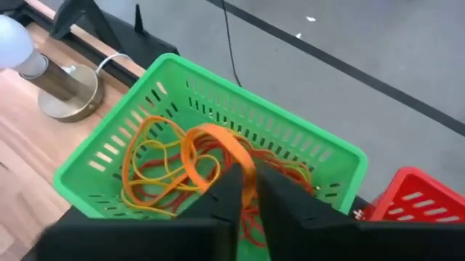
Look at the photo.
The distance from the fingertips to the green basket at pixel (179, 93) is 111 millimeters.
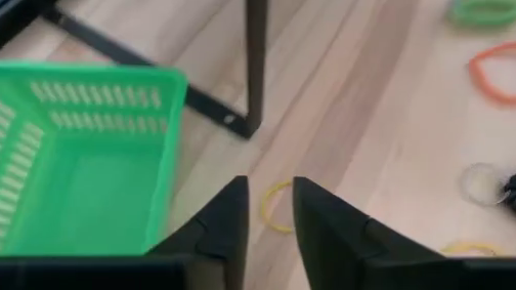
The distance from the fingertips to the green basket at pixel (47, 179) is 166 millimeters.
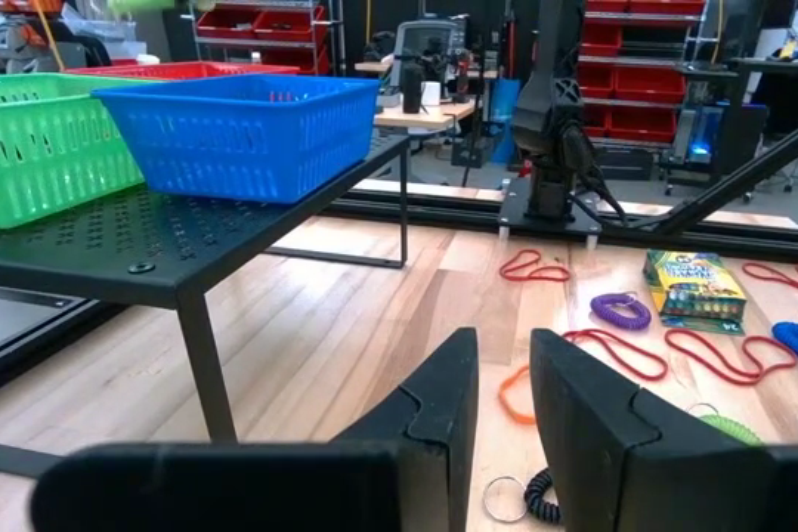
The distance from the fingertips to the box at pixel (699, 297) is 380 millimeters.
